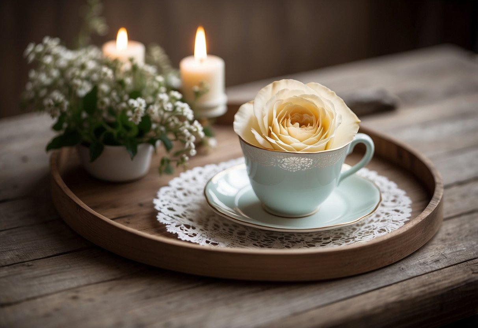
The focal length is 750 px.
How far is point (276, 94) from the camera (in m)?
0.61
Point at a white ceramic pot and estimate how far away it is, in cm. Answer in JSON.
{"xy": [118, 162], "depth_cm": 69.8}
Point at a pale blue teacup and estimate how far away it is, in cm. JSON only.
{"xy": [299, 175], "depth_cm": 60.2}
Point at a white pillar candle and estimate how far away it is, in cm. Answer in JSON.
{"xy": [204, 76], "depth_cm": 79.6}
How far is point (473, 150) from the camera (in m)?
0.81
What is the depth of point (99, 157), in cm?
69.5
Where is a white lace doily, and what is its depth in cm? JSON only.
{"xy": [231, 234], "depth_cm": 62.2}
